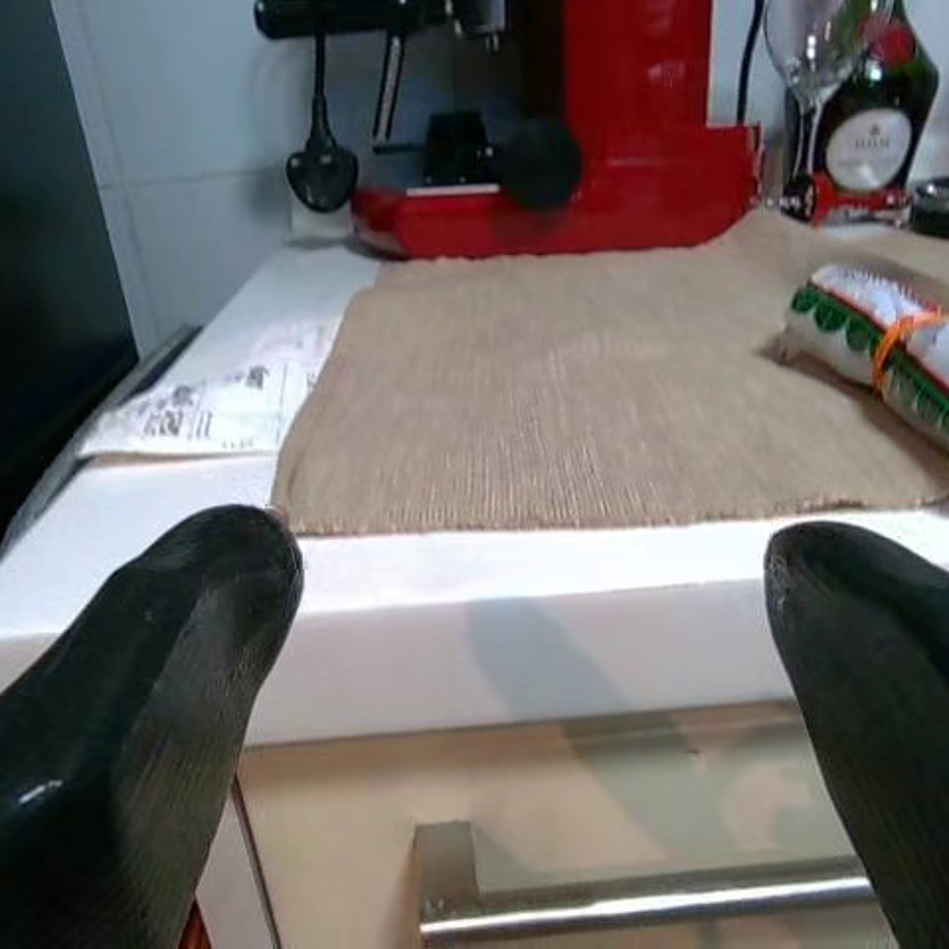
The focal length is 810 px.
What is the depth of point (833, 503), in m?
0.20
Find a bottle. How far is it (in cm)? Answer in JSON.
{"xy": [874, 117], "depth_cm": 55.1}
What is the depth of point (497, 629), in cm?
17.6
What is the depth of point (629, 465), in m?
0.22
